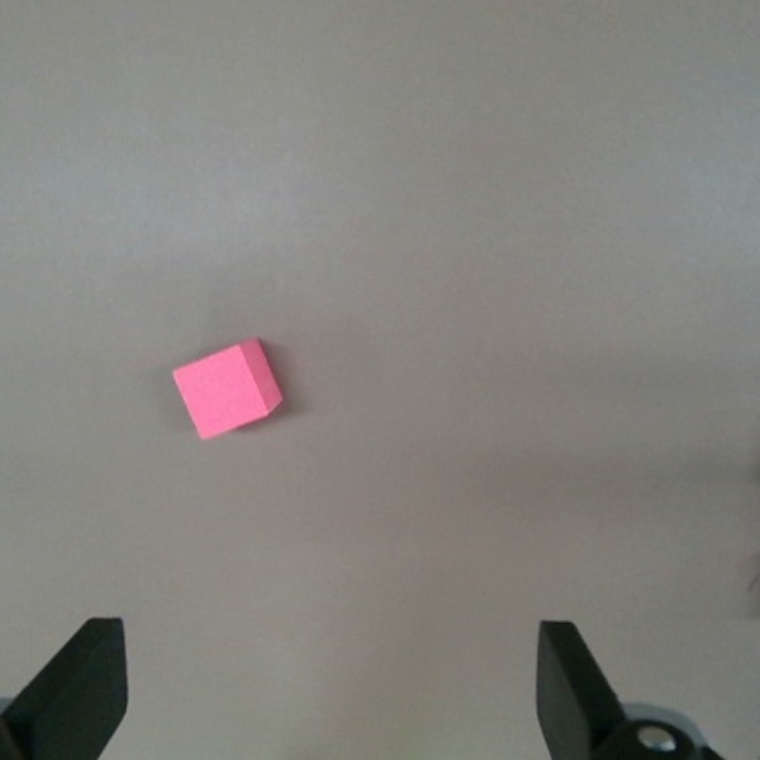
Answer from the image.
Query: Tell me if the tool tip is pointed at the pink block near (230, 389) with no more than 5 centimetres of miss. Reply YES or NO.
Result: NO
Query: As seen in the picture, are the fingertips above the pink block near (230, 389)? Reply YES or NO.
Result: NO
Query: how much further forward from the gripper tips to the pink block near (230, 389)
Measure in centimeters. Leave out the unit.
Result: 40
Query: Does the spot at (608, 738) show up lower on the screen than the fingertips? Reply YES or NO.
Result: YES
